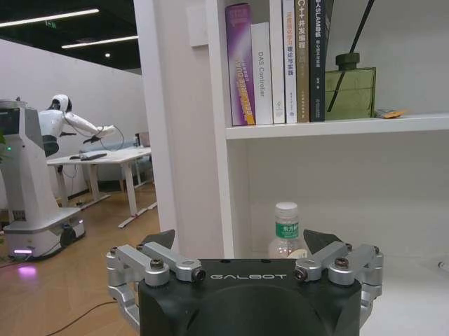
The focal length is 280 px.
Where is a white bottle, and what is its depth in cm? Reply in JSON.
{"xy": [289, 244], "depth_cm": 48.5}
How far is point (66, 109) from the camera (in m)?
2.663
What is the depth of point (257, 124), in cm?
49.4
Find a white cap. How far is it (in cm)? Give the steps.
Location: (285, 209)
Edge pixels: (275, 210), (297, 210)
Span in pixels = 297 - 275 = 22 px
Real span ≈ 3.9 cm
Distance = focal length × real span / span in pixels = 280 × 3.9 / 22 = 49.6 cm
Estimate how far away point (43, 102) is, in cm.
367.0
